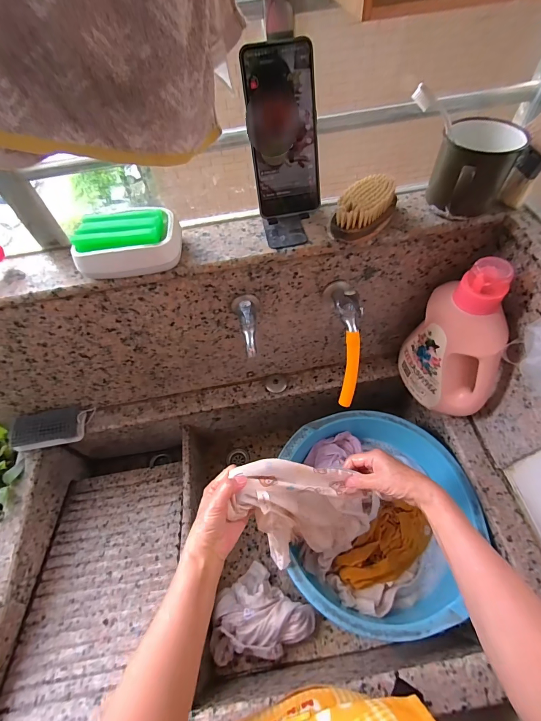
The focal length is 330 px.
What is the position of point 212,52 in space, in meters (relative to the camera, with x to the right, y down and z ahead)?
(-0.058, -0.310, 0.331)

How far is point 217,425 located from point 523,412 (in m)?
0.60

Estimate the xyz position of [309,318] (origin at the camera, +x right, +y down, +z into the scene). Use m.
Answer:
(0.069, -0.074, 0.584)

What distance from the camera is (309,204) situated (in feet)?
1.35

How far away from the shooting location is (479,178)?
1.403 ft

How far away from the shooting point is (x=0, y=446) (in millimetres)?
747

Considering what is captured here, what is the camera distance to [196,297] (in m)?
0.50

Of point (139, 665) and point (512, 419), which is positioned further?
point (512, 419)

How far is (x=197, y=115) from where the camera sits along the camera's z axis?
1.125 feet

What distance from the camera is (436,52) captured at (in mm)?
603

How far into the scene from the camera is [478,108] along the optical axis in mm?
455

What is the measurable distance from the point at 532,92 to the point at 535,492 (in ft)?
1.87

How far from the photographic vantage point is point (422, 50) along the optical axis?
61.5cm

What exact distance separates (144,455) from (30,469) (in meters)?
0.28

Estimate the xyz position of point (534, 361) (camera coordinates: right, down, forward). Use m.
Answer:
(0.297, 0.001, 0.370)

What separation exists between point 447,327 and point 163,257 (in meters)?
0.43

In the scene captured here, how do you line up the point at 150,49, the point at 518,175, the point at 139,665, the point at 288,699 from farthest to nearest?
the point at 518,175
the point at 288,699
the point at 139,665
the point at 150,49

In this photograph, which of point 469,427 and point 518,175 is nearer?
point 518,175

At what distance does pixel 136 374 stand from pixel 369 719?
0.57 metres

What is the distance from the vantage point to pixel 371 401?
2.857ft

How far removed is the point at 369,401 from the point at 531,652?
591mm

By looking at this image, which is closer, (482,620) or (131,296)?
(482,620)

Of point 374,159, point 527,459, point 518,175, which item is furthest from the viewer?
point 374,159
